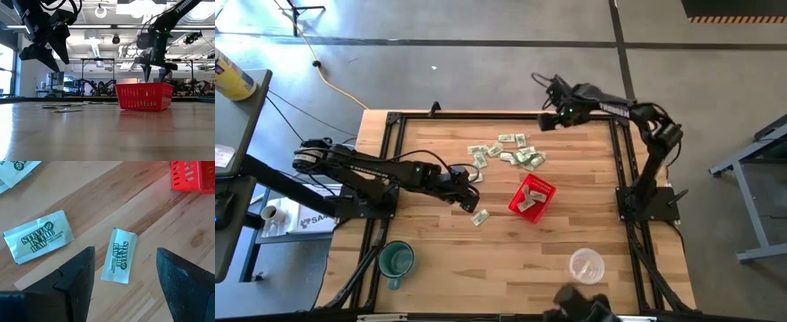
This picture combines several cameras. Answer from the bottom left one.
1. How far does the lone slip located at (119, 256) sit to either side of the jaws?
Left: 0.1 centimeters.
2. find the forward offset of the lone slip located at (119, 256) from the fingertips along the gripper's pointing direction
Approx. 9.6 centimeters.
